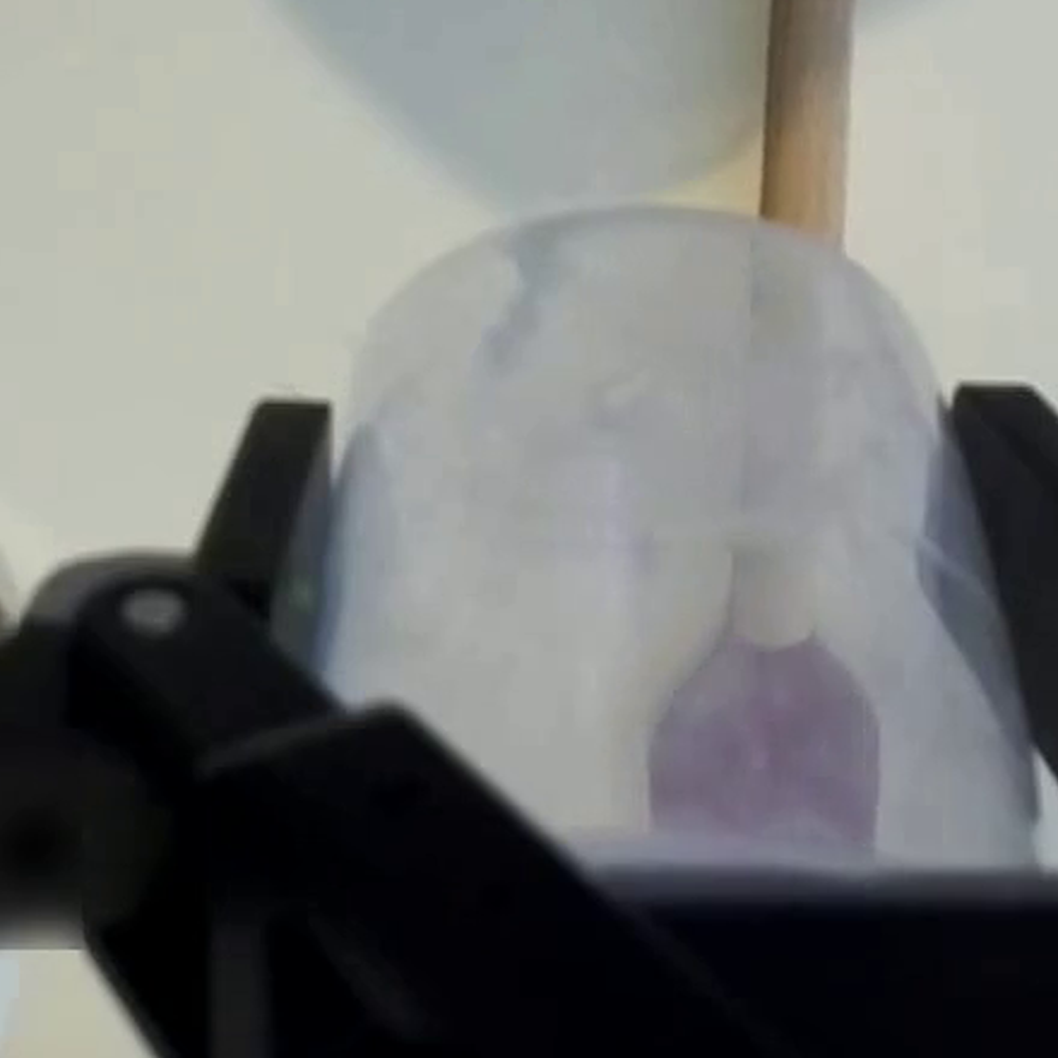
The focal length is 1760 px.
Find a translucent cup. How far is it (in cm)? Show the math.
Location: (657, 535)
Edge pixels: (333, 539), (979, 539)
Apparent size = 979 - 333 = 646 px
Actual size ≈ 5.3 cm
Distance = focal length · actual size / apparent size = 1760 · 5.3 / 646 = 14.4 cm
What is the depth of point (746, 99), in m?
0.358
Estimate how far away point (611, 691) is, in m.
0.127
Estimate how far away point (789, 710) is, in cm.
12.5
